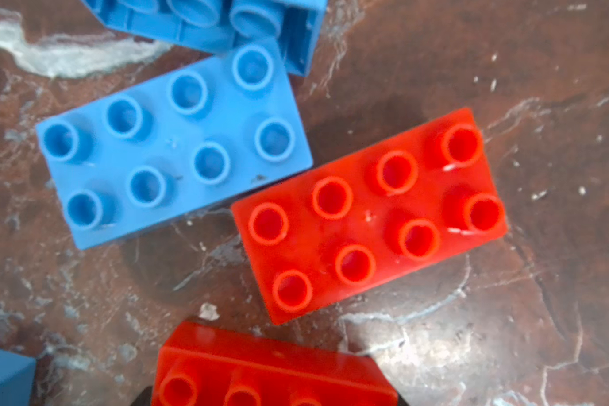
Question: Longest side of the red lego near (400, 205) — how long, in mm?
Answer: I make the red lego near (400, 205) about 63 millimeters.

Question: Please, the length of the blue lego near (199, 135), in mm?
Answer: Looks like 63 millimeters.

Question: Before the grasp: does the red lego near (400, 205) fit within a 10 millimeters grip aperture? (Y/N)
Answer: N

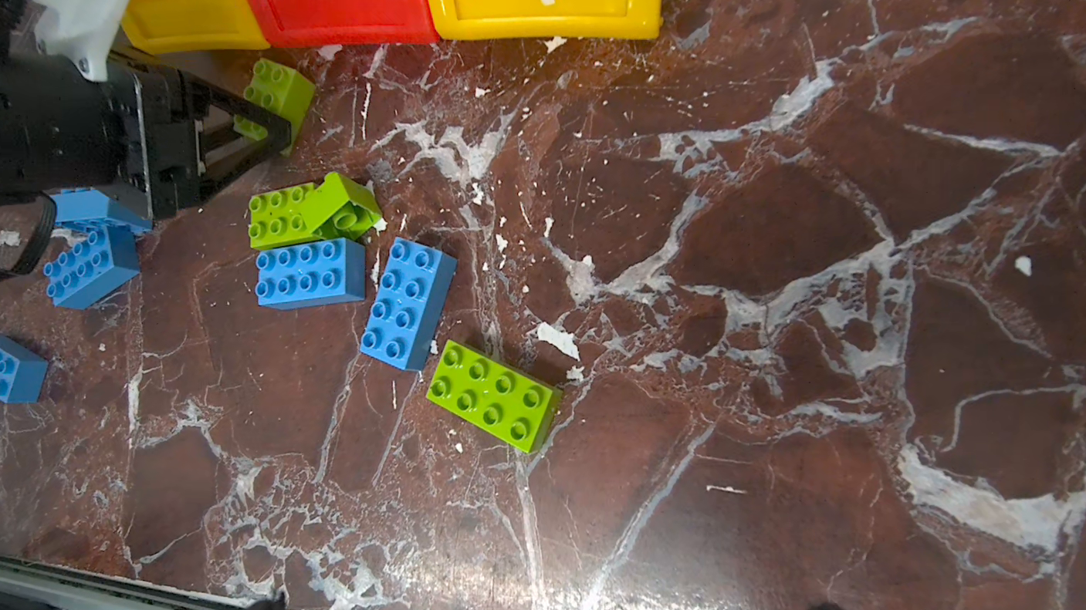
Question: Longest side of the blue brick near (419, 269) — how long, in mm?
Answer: I make the blue brick near (419, 269) about 62 millimeters.

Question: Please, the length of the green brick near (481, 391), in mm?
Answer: Looks like 67 millimeters.

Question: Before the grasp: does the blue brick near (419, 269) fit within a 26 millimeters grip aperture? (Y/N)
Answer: N

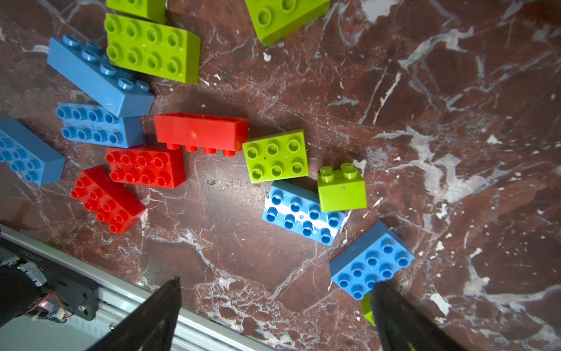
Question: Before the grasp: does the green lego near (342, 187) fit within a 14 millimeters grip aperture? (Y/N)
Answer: N

